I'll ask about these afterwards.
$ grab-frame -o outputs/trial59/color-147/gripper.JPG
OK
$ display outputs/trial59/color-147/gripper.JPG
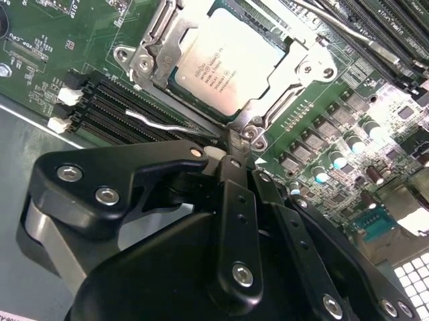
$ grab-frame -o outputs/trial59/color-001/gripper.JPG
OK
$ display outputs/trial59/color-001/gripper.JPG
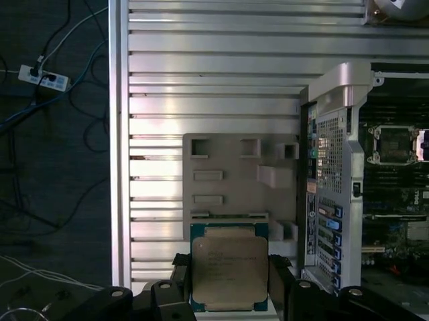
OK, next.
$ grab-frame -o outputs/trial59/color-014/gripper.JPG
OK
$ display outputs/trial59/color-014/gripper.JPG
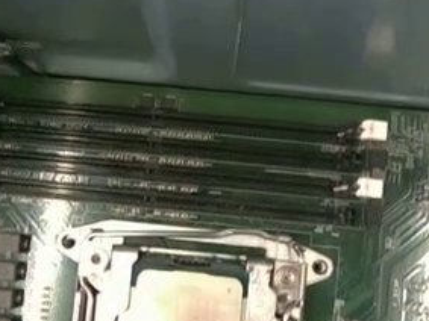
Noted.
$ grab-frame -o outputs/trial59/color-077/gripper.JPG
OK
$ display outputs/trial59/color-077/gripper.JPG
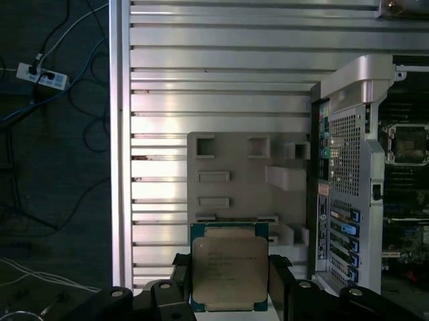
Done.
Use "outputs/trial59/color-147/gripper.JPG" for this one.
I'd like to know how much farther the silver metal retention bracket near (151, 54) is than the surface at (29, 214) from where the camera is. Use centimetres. 6.3 centimetres
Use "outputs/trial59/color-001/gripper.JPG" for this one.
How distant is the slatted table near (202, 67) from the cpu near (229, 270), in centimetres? 43.1 centimetres
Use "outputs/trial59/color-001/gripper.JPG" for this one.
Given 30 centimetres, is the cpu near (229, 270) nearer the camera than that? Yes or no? yes
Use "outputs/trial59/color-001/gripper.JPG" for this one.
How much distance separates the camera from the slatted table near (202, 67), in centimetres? 50.0 centimetres
